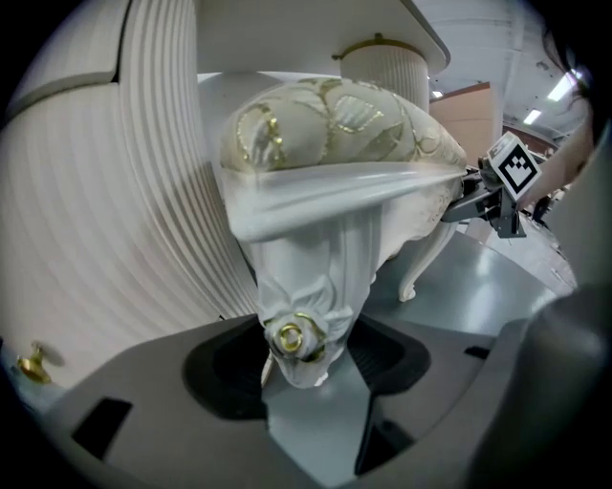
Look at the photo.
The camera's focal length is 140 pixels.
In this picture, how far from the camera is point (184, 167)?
Seen from the camera, point (184, 167) lies at a depth of 0.316 metres.
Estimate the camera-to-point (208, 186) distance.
The distance between the lens and point (208, 186) is 0.428 metres.
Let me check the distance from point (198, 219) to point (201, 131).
The segment joining point (198, 219) and point (201, 131) has a length of 0.306 metres.
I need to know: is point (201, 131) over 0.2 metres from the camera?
Yes
